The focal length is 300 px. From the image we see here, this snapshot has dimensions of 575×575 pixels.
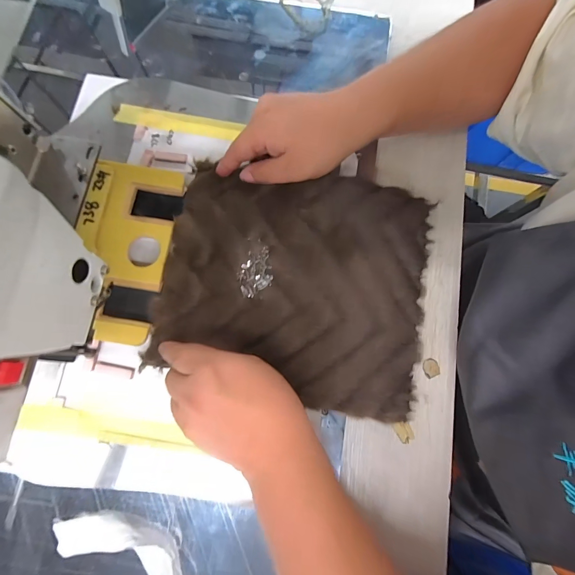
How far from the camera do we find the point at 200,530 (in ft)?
0.900

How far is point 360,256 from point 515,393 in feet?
0.577

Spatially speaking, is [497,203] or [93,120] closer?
[93,120]

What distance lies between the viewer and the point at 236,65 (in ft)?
1.217

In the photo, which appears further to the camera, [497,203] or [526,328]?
[497,203]

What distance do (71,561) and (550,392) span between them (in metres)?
0.421

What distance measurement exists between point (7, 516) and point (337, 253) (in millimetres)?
387

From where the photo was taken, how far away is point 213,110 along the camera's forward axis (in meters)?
0.358

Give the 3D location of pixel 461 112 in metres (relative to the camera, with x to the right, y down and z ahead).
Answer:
(0.191, -0.193, 0.332)

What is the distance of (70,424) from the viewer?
0.283 m

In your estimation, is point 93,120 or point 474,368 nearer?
point 474,368

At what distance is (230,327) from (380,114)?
239 mm

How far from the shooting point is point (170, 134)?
1.155 ft

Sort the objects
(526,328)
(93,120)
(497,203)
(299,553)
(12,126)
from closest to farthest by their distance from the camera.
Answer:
1. (299,553)
2. (526,328)
3. (12,126)
4. (93,120)
5. (497,203)

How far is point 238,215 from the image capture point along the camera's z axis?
0.315 metres

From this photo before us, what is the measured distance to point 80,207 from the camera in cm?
30.3

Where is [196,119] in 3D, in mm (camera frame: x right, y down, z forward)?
(-107, -198, 355)

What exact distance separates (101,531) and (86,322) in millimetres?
196

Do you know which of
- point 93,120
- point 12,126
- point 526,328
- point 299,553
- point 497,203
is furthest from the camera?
point 497,203

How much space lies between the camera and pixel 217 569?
0.882 feet

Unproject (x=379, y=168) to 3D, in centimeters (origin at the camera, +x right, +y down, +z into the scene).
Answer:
(11.1, -14.3, 36.3)

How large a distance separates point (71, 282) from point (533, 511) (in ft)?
1.202

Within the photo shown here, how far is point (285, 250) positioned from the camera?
31.1 cm
